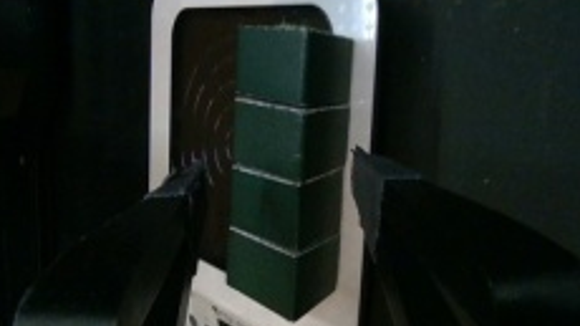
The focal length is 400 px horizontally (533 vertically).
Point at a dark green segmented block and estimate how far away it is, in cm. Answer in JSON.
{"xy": [291, 284], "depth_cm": 15.9}
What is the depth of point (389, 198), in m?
0.113
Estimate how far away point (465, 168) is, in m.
0.176
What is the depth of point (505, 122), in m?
0.165
